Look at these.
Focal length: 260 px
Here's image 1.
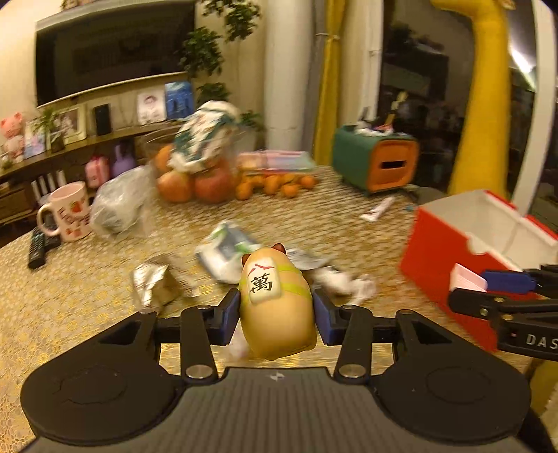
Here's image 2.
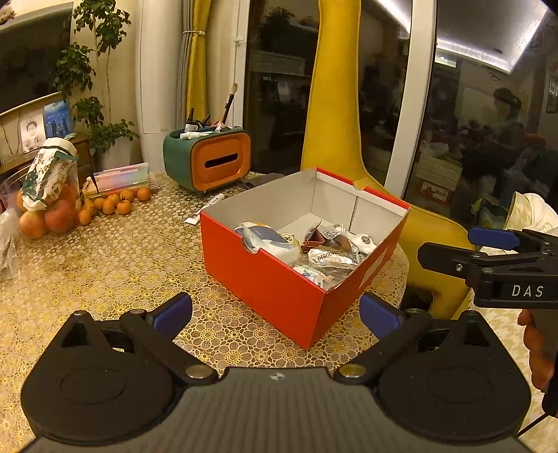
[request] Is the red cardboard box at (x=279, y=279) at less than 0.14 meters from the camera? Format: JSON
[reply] {"estimate": false}
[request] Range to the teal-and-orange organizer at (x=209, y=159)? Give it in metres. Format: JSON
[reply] {"estimate_m": 0.565}
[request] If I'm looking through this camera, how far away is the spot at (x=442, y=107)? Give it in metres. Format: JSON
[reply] {"estimate_m": 0.871}
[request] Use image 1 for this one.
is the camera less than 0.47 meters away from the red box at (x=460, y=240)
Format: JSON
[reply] {"estimate": true}
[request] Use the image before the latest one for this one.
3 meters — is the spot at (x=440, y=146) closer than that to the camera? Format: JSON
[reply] {"estimate": true}
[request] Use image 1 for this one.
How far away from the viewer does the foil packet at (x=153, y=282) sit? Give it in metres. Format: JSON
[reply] {"estimate_m": 0.280}
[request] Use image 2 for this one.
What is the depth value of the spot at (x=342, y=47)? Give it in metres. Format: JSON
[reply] {"estimate_m": 0.522}
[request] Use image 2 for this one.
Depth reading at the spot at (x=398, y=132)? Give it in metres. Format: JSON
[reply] {"estimate_m": 0.961}
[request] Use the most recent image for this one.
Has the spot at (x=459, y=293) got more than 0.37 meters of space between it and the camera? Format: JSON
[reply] {"estimate": true}
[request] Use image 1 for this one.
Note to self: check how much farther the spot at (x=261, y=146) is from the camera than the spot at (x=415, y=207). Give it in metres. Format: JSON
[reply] {"estimate_m": 1.277}
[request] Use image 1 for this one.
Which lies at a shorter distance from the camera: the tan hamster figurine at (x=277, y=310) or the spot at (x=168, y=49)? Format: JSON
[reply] {"estimate": "tan hamster figurine at (x=277, y=310)"}
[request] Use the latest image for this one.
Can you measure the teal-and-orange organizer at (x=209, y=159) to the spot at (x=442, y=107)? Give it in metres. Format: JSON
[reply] {"estimate_m": 1.005}
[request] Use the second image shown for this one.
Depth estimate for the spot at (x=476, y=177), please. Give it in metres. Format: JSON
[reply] {"estimate_m": 0.990}
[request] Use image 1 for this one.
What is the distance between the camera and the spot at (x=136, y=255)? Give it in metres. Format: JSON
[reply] {"estimate_m": 0.381}
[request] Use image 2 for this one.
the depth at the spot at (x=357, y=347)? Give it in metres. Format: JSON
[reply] {"estimate_m": 0.300}
